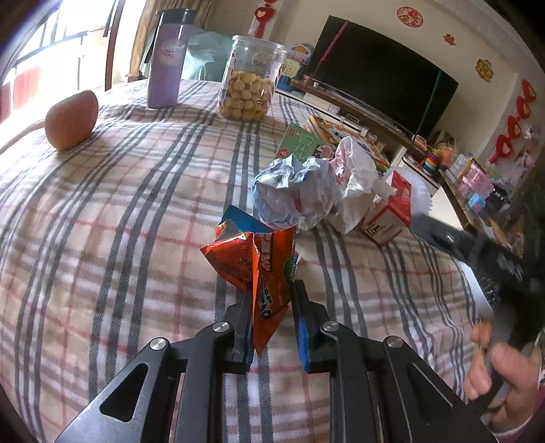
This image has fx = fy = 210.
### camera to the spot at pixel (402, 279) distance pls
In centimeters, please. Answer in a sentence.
I'd estimate 18 cm.

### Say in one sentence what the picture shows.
The picture shows a black gripper over a striped tablecloth with crumpled wrappers, a jar and other household items on it.

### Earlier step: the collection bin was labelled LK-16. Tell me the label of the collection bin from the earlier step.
LK-16

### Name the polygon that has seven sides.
A heptagon

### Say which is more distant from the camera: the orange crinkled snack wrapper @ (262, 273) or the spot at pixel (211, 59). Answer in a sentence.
I'd go with the spot at pixel (211, 59).

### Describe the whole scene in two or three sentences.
A black gripper reaches over a table covered with a striped cloth, with a crumpled orange and blue wrapper near its jaws. Farther back are more crumpled wrappers, a red box, a clear jar of round pale items and a dark cylindrical container. A dark screen and red hanging decorations are in the background, and a hand is visible at the right edge.

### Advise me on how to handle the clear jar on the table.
Grip it firmly around its sides and keep it upright so that the contents don't spill.

